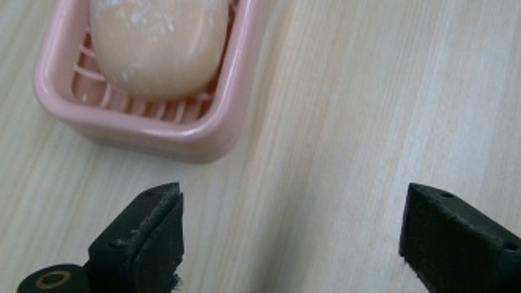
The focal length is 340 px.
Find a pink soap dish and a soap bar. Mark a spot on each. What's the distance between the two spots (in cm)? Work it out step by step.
Pink soap dish: pixel (188, 128), depth ≈ 13.6 cm
Soap bar: pixel (158, 32), depth ≈ 13.0 cm
Gap across the image ≈ 3.7 cm
Depth gap = 13.6 - 13.0 = 0.6 cm
Straight-line distance = sqrt(gap across the image^2 + depth gap^2) = sqrt(3.7^2 + 0.6^2) = 3.7 cm
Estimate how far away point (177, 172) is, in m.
0.166
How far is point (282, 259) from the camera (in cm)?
15.9
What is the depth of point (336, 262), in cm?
15.9
